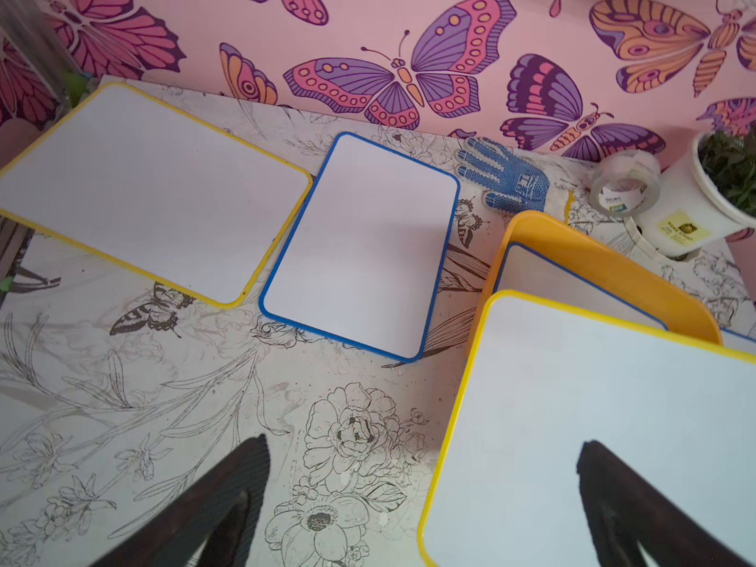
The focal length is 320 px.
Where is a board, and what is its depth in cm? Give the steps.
Location: (135, 182)
Edges: (114, 261), (181, 111)
Size in pixels = √((181 - 114)² + (261 - 111)²) = 164 px
Real size ≈ 21.7 cm
Depth = focal length · real size / size in pixels = 320 · 21.7 / 164 = 42.3 cm
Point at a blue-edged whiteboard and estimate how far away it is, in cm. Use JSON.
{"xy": [353, 282], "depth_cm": 42.3}
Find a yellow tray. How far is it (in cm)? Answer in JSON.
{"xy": [598, 264], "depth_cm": 48.2}
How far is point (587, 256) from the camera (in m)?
0.478
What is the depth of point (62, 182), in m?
0.374
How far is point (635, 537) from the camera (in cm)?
7.4
